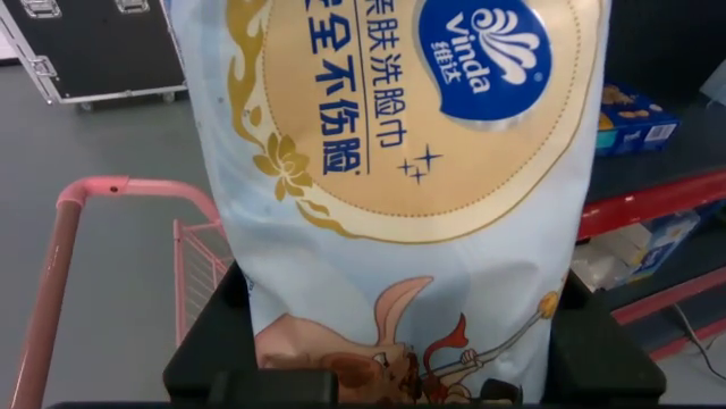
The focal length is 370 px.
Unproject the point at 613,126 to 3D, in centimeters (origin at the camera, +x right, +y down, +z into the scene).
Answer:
(33.3, -11.0, 48.7)

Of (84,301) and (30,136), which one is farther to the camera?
(30,136)

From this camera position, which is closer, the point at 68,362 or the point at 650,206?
the point at 650,206

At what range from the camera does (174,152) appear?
1996 millimetres

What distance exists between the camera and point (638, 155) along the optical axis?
1.731 feet

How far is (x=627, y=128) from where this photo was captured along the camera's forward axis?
0.492 m

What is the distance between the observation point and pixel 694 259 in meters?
0.956

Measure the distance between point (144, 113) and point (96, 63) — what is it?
32.8 cm

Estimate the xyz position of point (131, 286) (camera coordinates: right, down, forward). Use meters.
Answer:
(-0.877, 0.293, 1.443)

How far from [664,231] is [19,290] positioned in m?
2.040

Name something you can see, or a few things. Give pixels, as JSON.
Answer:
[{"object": "pink wire cart", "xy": [61, 250]}]

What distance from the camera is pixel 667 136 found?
0.520 metres

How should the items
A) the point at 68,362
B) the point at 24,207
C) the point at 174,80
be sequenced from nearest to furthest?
the point at 68,362 < the point at 24,207 < the point at 174,80

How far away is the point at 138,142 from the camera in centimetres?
204.2

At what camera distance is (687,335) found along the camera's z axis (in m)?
1.222

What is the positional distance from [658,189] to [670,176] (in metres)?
0.038

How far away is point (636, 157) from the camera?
523 mm

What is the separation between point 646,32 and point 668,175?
0.395 m
